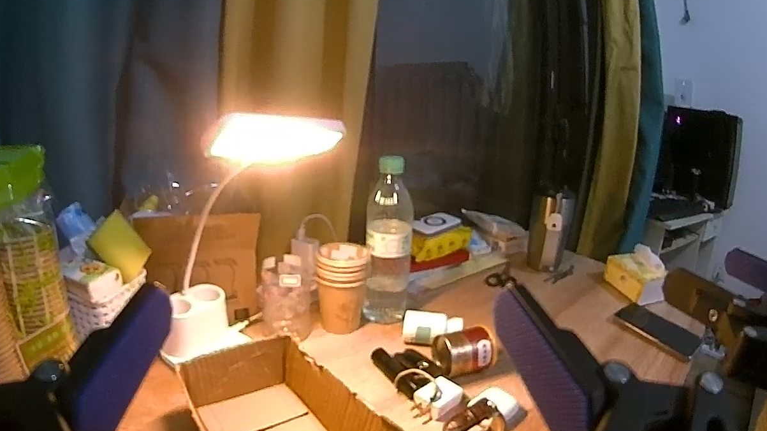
By my estimate, the white basket is 12.5in from the camera.
The physical width of the bottle comes out to 2.3in.
In this image, the depth of the bottle is roughly 19.6in.
